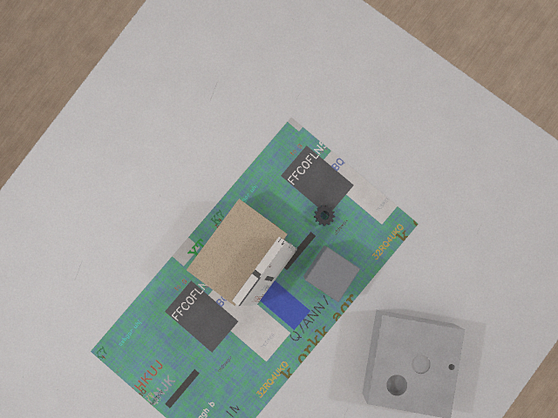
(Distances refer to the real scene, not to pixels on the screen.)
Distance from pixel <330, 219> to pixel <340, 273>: 8 cm
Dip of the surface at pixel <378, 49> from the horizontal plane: 0 degrees
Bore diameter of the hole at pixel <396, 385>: 3 cm
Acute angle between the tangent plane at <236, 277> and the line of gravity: 90 degrees
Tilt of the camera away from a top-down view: 3 degrees
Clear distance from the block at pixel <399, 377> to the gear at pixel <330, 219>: 14 cm
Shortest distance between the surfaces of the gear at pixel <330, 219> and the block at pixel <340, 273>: 3 cm
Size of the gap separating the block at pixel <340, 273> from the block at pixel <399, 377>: 6 cm
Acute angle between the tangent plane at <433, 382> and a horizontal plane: 0 degrees
